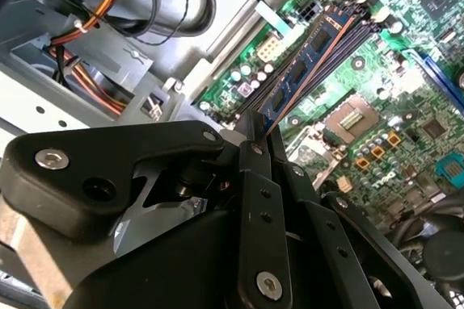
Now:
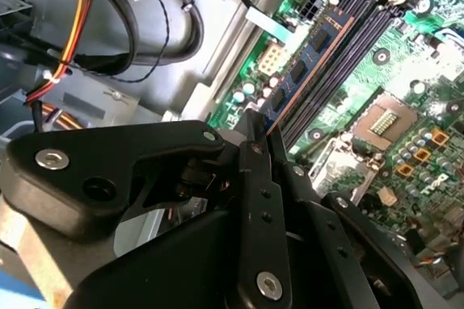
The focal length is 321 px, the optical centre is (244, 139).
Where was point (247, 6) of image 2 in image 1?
[258, 0]
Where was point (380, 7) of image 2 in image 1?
[363, 22]
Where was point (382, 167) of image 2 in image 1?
[344, 158]
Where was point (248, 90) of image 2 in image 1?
[244, 72]
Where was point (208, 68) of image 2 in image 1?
[212, 46]
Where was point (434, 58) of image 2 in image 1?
[399, 72]
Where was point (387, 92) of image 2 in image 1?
[358, 94]
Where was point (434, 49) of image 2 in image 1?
[399, 65]
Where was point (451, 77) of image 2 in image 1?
[409, 91]
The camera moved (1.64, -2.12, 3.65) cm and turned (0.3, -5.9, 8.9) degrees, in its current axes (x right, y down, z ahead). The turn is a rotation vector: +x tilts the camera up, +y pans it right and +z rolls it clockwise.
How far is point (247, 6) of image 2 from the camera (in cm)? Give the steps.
Match in image 1: (258, 0)
Lens distortion: small
With the camera's turn undone = (258, 0) rotated by (-0.3, 5.9, -8.9) degrees = (269, -2)
Shift in x = 269 − 247 = 22 px
Pixels from centre = 269 − 244 = 25 px
Depth = (focal length × move right − pixels from centre × move ahead) / shift = (321 × 1.64 − 25 × 3.65) / 22 = (526.44 − 91.25) / 22 = 435.19 / 22 = 19.8 cm
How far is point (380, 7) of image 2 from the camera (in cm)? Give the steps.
Match in image 1: (363, 22)
Lens distortion: small
With the camera's turn undone = (363, 22) rotated by (-0.3, 5.9, -8.9) degrees = (381, -1)
Shift in y = -1 − 7 = -8 px, too small to triangulate
Estimated depth ≈ 20.1 cm
